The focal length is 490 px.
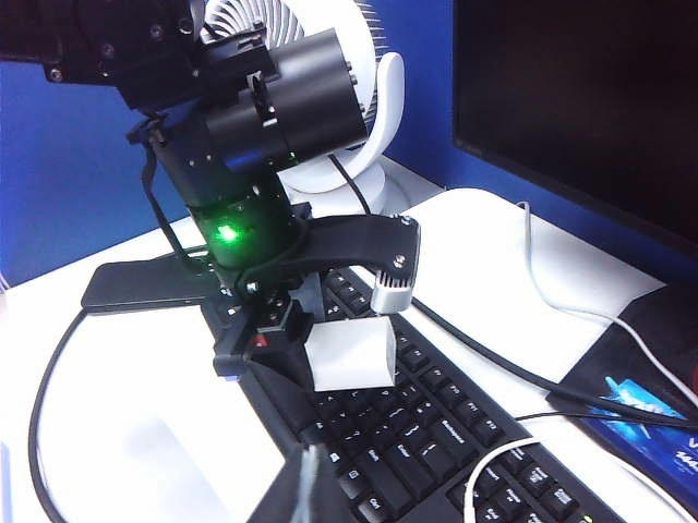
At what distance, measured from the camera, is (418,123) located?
736 millimetres

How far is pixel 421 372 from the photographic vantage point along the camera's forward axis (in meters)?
0.417

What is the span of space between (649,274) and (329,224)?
0.379 meters

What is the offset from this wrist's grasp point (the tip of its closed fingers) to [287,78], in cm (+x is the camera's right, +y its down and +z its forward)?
(-2.5, -12.9, 15.5)

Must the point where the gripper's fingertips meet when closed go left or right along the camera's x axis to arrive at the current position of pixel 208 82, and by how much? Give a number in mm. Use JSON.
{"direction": "left", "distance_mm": 63}

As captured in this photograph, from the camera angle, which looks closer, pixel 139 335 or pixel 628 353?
pixel 628 353

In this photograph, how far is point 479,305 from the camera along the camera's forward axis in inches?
19.61

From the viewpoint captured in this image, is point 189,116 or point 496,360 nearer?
point 189,116

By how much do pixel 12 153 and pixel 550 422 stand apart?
642 mm

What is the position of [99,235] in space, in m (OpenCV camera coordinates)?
(-0.356, -0.033, 0.694)

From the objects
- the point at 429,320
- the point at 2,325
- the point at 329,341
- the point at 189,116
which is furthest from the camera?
the point at 2,325

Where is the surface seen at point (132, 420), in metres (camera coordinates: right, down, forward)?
(-0.198, 0.142, 0.443)

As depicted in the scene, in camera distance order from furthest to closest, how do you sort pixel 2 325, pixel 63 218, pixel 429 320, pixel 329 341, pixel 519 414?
1. pixel 63 218
2. pixel 2 325
3. pixel 429 320
4. pixel 519 414
5. pixel 329 341

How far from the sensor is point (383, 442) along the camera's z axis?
368 mm

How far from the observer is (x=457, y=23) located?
39.8 cm

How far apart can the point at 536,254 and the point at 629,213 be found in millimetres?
205

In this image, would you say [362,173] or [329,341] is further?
[362,173]

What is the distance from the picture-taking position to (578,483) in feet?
1.105

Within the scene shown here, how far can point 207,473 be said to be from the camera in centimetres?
39.0

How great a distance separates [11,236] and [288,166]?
1.746 ft

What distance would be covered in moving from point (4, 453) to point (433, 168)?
616 mm

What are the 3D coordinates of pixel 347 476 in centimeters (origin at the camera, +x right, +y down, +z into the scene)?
(-0.6, 15.3, 35.2)

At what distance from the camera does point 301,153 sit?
0.267 meters

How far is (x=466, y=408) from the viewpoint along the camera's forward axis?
383 mm

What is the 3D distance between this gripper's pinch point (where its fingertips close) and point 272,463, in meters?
0.320

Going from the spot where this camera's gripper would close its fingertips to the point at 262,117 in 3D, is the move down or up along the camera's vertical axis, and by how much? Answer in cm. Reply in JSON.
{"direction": "up", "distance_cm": 11.0}

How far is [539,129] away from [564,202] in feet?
0.702
